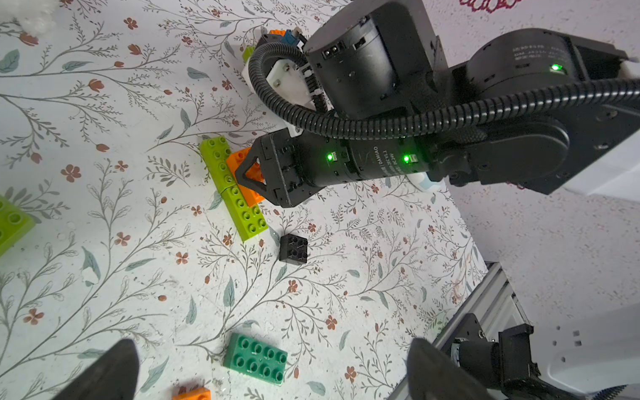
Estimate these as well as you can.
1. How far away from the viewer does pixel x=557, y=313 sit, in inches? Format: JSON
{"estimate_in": 28.7}
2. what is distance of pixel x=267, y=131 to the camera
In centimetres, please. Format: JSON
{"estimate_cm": 42.3}
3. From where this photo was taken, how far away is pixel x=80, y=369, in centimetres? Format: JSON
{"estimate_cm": 21.3}
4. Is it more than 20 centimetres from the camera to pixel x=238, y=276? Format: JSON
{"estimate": true}
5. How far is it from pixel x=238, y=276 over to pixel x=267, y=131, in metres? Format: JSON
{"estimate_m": 0.208}
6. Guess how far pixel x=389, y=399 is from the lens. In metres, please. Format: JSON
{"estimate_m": 0.417}
